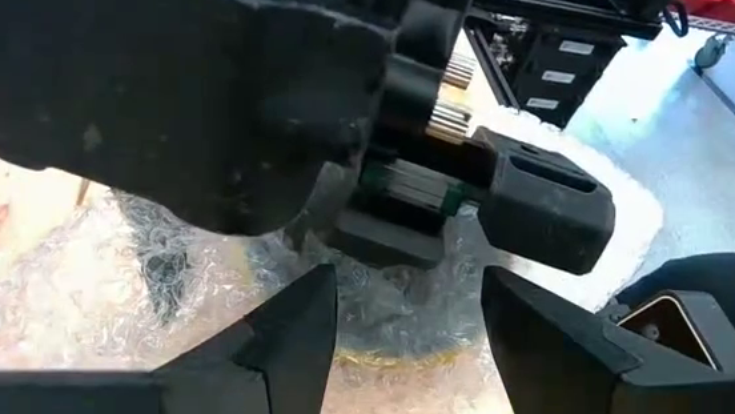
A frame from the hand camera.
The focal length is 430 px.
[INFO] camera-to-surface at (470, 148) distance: 11 cm.
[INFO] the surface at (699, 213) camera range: 142 cm.
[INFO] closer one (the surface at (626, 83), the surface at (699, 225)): The surface at (699, 225).
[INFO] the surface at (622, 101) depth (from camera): 180 cm.
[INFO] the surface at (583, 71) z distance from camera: 53 cm.
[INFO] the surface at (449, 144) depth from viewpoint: 11 cm.
